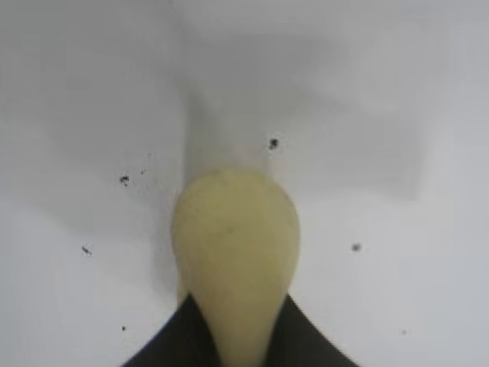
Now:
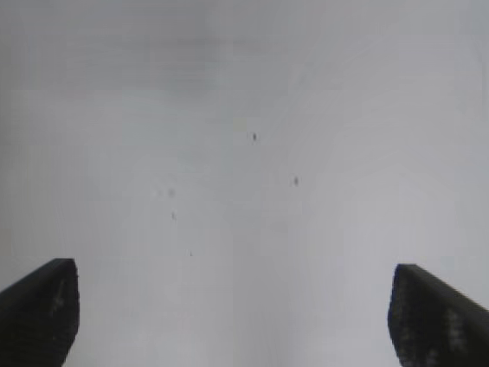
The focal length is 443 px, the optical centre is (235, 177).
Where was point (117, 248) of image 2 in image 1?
out of view
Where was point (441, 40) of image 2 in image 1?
out of view
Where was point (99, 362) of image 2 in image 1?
out of view
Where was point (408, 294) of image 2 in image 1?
on the gripper
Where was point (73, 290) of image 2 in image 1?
on the gripper
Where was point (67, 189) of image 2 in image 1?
out of view
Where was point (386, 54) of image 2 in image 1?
out of view
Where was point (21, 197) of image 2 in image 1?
out of view
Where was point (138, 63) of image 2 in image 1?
out of view
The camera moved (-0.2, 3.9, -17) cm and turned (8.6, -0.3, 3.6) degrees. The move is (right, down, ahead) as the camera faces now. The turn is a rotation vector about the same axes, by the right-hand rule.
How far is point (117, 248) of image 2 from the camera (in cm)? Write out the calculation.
Same point in image 1: out of view, so can't triangulate
Depth by eye ≈ 30.9 cm
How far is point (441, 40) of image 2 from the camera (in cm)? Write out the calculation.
Same point in image 1: out of view, so can't triangulate
Depth by eye ≈ 28.2 cm
